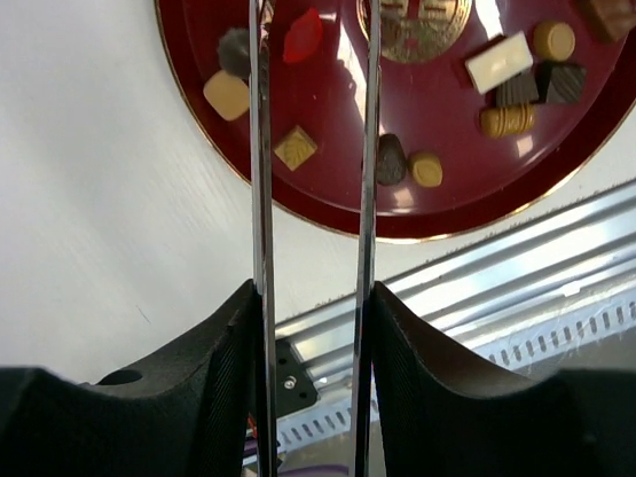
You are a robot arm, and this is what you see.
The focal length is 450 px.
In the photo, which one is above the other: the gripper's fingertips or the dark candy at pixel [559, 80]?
the dark candy at pixel [559, 80]
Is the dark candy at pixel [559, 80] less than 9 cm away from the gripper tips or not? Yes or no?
no
